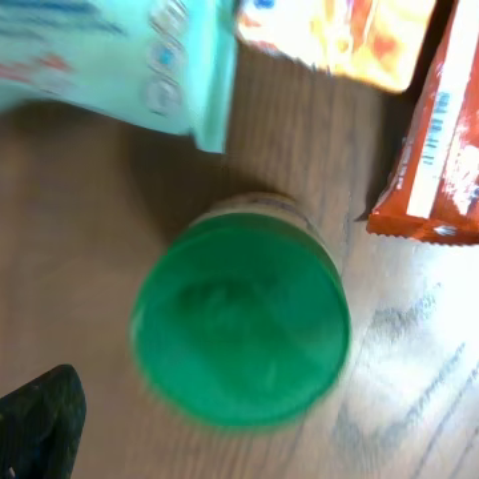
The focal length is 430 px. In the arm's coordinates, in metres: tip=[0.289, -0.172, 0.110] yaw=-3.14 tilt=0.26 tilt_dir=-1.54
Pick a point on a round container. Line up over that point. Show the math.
Round container: at (240, 326)
Where the gripper would land: (292, 332)
Error right in the image ≈ -0.016 m
Error up in the image ≈ 0.002 m
Image right, in the arm's axes = (cos(yaw), sin(yaw)) = (cos(-3.14), sin(-3.14)) = (-1.000, -0.002)
Image up, in the arm's axes = (-sin(yaw), cos(yaw)) = (0.002, -1.000)
Move = error right * image right + error up * image up = -0.016 * (-1.000, -0.002) + 0.002 * (0.002, -1.000) = (0.016, -0.002) m
Goal = tip + move = (0.289, -0.172) + (0.016, -0.002) = (0.305, -0.174) m
Distance to move = sqrt(0.016^2 + (-0.002)^2) = 0.016 m
Lined up to begin with (within 0.02 m)? 0.016 < 0.02, so yes
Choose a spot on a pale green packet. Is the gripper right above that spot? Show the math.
Pale green packet: at (131, 59)
Where the gripper would land: (292, 332)
Error right in the image ≈ -0.062 m
Error up in the image ≈ 0.089 m
Image right, in the arm's axes = (cos(yaw), sin(yaw)) = (cos(-3.14), sin(-3.14)) = (-1.000, -0.002)
Image up, in the arm's axes = (-sin(yaw), cos(yaw)) = (0.002, -1.000)
Move = error right * image right + error up * image up = -0.062 * (-1.000, -0.002) + 0.089 * (0.002, -1.000) = (0.062, -0.089) m
Goal = tip + move = (0.289, -0.172) + (0.062, -0.089) = (0.351, -0.261) m
Distance to move = sqrt(0.062^2 + (-0.089)^2) = 0.108 m
Lined up (within 0.02 m)? 0.108 >= 0.02, so no
